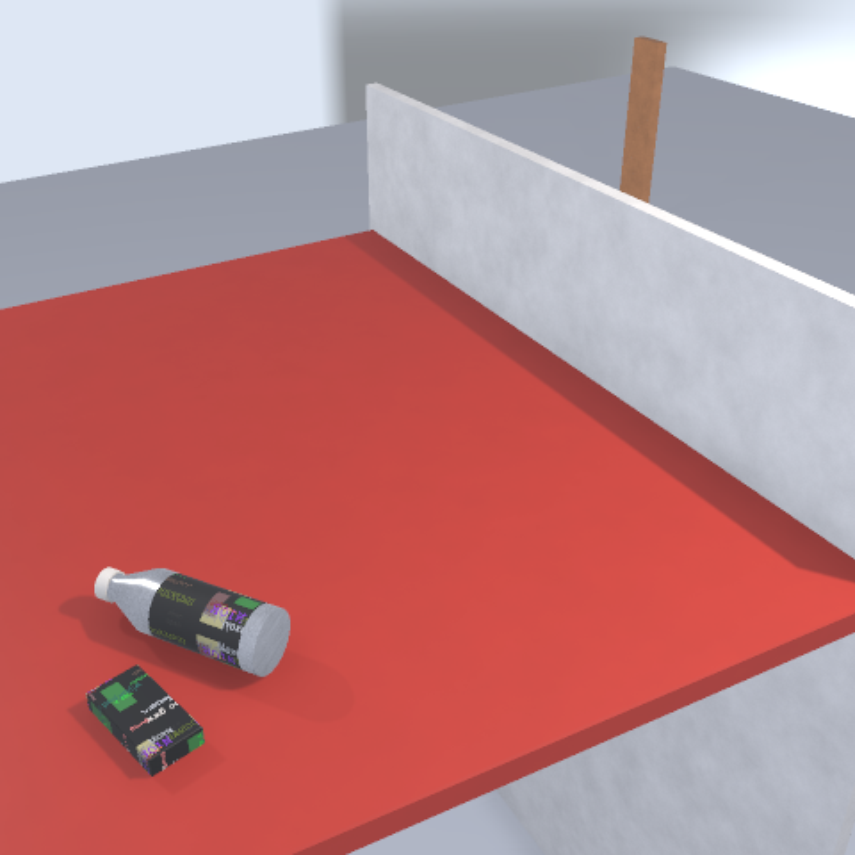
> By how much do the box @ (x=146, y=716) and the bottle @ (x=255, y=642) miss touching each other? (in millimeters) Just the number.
35
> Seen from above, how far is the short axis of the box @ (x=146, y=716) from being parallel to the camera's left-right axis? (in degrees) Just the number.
45
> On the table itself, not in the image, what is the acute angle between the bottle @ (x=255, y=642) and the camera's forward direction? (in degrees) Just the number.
65
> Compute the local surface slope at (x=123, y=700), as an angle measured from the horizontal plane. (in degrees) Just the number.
0
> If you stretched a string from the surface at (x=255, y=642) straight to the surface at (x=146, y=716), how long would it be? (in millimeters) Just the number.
105
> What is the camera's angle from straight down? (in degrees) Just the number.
59
